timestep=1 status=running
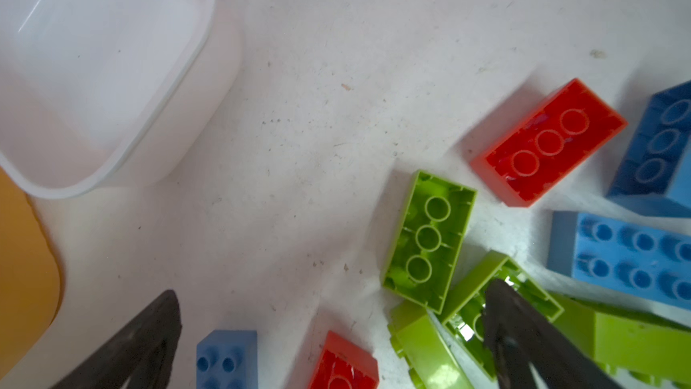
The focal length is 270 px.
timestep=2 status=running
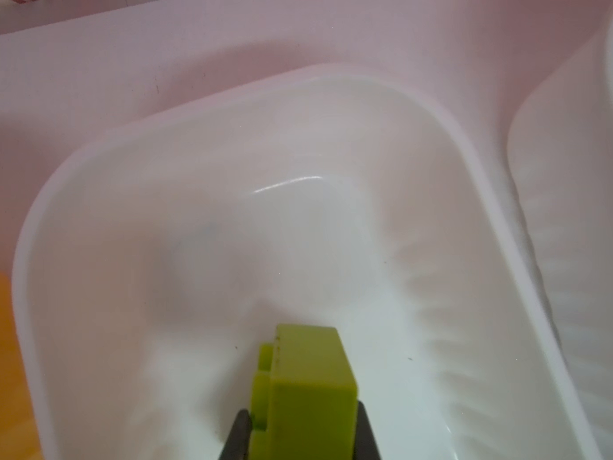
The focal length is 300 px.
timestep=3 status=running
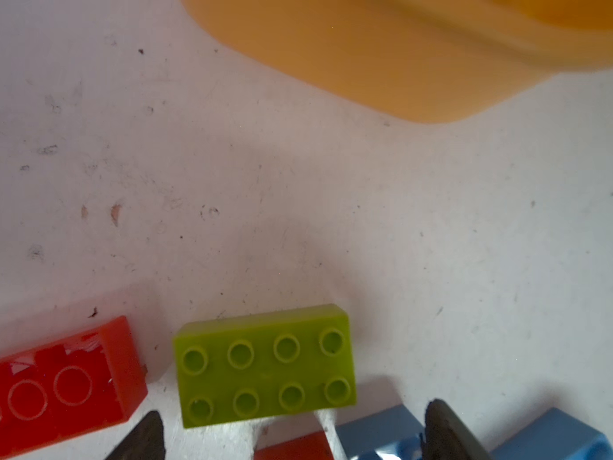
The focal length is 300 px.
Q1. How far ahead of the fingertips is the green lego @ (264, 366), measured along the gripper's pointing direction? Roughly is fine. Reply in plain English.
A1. Around 2 cm forward.

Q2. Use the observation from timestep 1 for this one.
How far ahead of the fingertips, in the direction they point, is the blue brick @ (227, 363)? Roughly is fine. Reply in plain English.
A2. Roughly 3 cm.

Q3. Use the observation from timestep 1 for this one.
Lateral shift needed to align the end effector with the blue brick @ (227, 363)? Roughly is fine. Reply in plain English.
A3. 5 cm to the left, approximately.

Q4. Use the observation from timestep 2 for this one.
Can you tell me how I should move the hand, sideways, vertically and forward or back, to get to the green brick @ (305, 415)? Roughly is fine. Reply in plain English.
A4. It needs 1 cm to the right, 3 cm up and 2 cm back.

